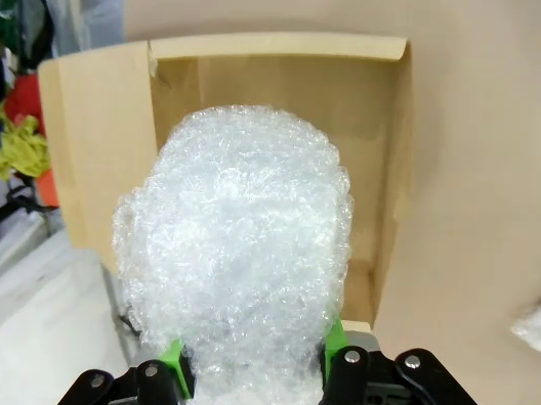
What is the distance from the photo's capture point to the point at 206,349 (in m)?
0.121

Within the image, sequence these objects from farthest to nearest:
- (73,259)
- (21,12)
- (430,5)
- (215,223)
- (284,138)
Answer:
(73,259), (21,12), (430,5), (284,138), (215,223)

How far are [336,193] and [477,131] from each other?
0.249 m

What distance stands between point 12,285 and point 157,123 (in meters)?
1.427

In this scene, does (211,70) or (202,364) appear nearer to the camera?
(202,364)

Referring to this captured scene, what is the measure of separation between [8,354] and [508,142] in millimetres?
1535

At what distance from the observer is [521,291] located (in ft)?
1.145

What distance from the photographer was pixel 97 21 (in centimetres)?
124.5

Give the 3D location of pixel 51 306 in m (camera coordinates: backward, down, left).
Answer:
(-1.309, 0.427, 0.898)

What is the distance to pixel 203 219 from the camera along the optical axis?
116 millimetres

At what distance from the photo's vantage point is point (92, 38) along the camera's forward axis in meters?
1.277

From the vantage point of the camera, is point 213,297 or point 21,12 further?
point 21,12

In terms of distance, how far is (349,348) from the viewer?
0.355 feet

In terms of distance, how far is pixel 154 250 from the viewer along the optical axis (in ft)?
0.388

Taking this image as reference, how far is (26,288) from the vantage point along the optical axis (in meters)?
1.249

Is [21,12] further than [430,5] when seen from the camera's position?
Yes

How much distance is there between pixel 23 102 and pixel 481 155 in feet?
4.987

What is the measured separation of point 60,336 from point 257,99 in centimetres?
152.3

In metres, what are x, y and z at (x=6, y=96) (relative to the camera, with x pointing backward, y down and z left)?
(-1.191, -0.437, 1.054)

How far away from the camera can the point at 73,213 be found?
401 millimetres

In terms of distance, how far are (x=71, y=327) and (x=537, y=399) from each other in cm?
167.4

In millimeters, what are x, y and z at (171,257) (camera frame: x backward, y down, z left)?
(-117, 18, 32)

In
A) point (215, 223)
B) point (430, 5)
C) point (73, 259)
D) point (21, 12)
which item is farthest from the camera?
point (73, 259)
